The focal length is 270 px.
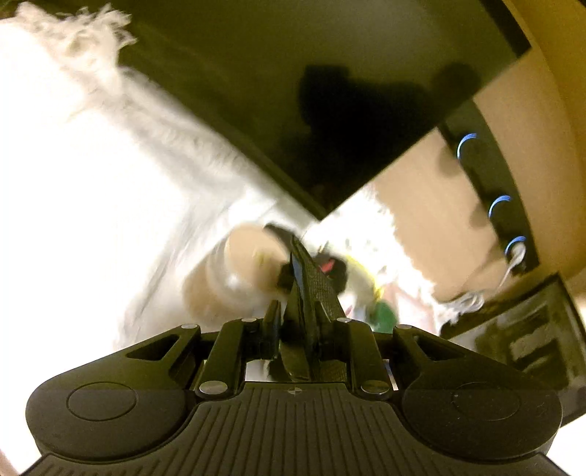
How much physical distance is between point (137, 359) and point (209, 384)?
0.028 m

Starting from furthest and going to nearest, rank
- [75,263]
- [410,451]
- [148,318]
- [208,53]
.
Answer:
[208,53] > [148,318] > [75,263] > [410,451]

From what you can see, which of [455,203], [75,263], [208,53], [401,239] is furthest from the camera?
[401,239]

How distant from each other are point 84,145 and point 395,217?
0.513 m

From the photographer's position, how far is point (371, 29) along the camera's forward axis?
21.3cm

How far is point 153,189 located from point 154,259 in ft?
0.247

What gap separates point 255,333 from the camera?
98 millimetres

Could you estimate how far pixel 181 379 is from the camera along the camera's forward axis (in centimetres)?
6.8

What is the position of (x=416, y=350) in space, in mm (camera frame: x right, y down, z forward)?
(37, 34, 72)

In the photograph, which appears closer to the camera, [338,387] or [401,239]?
[338,387]

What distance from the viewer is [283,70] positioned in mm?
259

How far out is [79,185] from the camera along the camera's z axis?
196 mm

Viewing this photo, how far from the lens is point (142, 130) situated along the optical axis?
277mm

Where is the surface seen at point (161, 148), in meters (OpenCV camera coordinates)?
(-0.162, -0.112, 0.293)

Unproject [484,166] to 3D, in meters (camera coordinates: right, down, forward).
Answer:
(0.342, -0.133, 0.392)

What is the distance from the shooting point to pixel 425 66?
231mm

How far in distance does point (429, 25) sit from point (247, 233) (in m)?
0.293

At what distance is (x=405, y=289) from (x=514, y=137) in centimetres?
37.8

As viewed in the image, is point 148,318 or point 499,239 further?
point 499,239

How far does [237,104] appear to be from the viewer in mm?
289

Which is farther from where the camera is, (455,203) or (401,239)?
(401,239)

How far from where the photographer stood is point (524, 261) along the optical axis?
492 mm

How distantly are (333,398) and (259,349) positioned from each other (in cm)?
4.6
